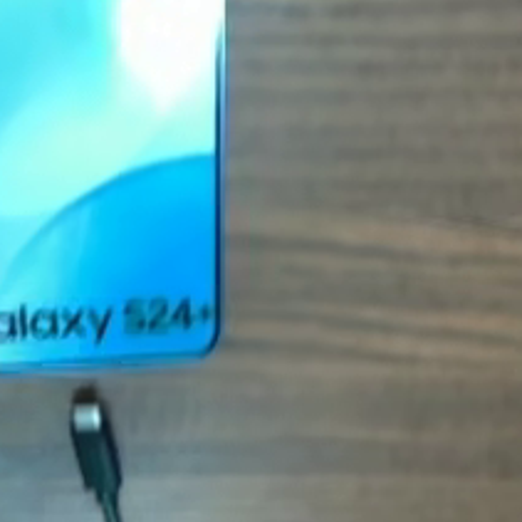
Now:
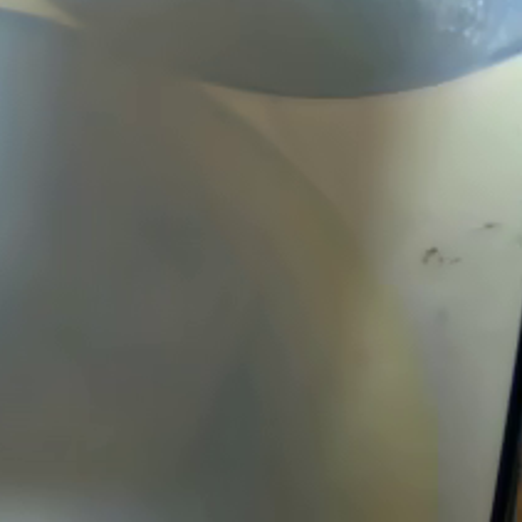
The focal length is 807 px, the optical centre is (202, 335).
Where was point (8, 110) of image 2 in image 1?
out of view
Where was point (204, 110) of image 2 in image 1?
out of view
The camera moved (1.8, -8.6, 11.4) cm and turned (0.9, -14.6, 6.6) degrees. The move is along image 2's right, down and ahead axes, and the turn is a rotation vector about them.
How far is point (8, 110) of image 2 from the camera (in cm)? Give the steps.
Match in image 1: out of view, so can't triangulate
Estimated depth ≈ 7.8 cm
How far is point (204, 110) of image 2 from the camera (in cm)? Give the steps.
Match in image 1: out of view, so can't triangulate
Estimated depth ≈ 7.7 cm
